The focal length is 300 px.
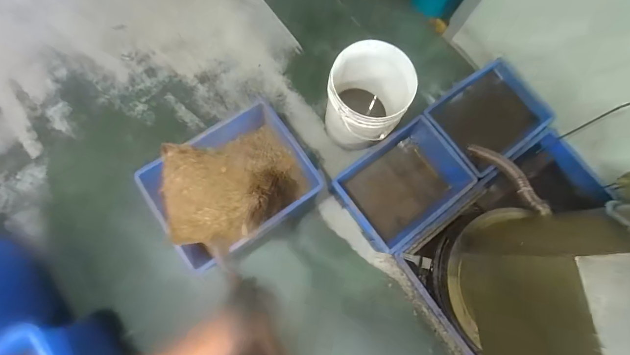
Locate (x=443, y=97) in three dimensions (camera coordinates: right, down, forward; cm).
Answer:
(53.8, -33.4, 124.9)

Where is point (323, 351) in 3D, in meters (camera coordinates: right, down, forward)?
(0.033, 0.677, 1.160)

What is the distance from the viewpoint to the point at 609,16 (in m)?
0.987

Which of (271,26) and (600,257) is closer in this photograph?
(600,257)

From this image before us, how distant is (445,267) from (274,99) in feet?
3.289

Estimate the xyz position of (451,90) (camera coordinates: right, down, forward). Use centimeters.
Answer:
(58.8, -37.1, 127.7)

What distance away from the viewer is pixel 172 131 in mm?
1342

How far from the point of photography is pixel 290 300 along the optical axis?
1200 mm

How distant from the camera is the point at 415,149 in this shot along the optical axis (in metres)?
1.360

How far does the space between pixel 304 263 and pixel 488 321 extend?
2.193 feet

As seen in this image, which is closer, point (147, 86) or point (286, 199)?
point (286, 199)

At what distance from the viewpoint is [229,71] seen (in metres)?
1.410

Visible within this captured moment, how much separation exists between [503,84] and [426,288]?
3.231 feet

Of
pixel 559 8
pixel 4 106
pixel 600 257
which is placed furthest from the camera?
pixel 4 106

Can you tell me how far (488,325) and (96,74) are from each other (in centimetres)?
171.3

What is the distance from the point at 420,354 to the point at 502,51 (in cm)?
132.3

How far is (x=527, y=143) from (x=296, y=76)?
1078mm

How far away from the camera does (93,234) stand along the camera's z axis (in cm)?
133.5

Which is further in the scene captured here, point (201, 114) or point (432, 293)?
point (201, 114)

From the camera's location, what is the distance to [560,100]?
47.16 inches

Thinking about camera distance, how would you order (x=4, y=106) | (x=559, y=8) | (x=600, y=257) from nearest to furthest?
(x=600, y=257) < (x=559, y=8) < (x=4, y=106)

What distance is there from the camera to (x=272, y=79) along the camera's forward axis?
4.463 ft

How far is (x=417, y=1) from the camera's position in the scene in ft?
4.730
